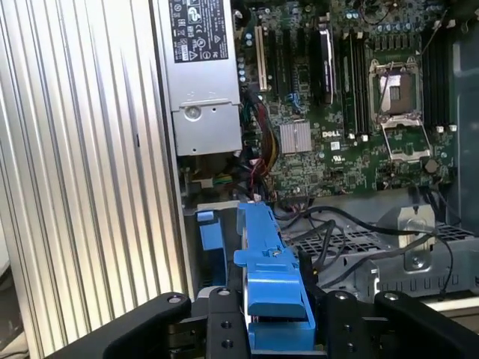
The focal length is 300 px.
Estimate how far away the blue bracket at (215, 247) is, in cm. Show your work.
Real size: about 2.2 cm
Endpoints: (203, 250), (224, 246)
Apparent size = sqrt((224 - 203)^2 + (250 - 246)^2) = 21 px
Depth = focal length * real size / apparent size = 300 * 2.2 / 21 = 31.4 cm
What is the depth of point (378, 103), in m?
0.444
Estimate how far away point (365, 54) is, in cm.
43.5
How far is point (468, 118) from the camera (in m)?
0.430
